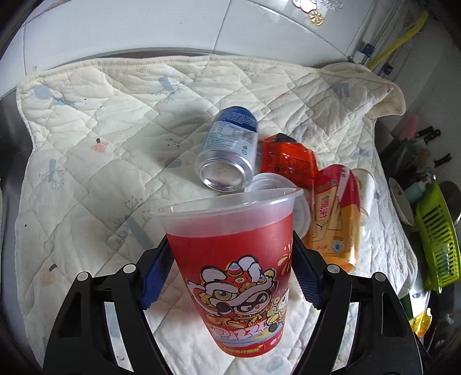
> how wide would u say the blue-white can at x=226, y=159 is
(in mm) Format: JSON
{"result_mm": 58}
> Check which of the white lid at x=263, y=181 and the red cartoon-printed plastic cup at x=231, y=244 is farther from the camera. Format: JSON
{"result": "white lid"}
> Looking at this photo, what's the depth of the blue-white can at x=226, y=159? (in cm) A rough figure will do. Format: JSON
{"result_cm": 17}
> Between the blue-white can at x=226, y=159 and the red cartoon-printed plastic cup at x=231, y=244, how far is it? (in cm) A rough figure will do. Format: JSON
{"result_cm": 11}
